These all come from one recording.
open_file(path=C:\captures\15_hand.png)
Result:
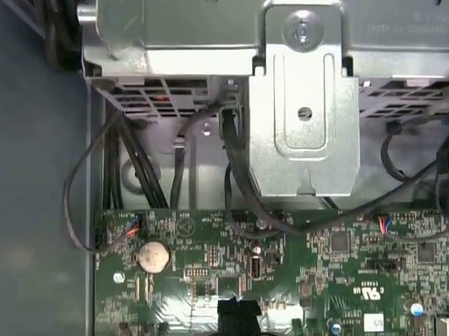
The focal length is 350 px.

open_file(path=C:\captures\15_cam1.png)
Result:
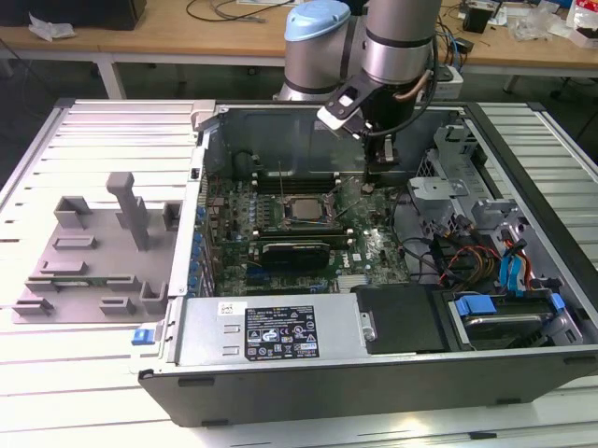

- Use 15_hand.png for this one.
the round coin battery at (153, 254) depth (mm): 225
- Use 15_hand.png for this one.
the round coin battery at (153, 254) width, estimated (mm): 22
